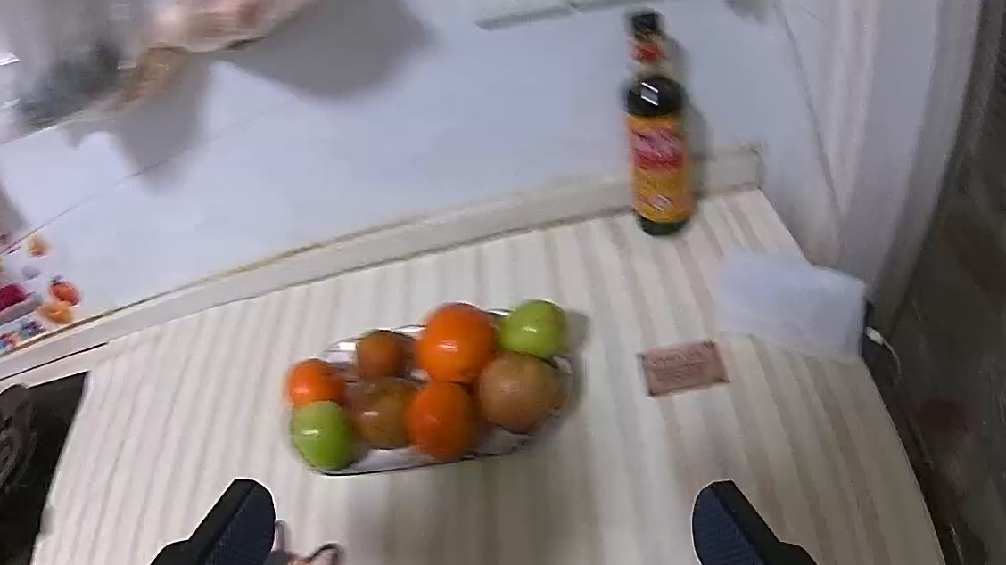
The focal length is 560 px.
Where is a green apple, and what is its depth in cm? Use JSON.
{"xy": [537, 328], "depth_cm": 45.3}
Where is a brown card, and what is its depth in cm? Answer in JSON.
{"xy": [690, 364], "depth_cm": 46.7}
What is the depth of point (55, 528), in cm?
52.9
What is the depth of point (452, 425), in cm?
42.5
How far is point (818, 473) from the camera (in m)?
0.372
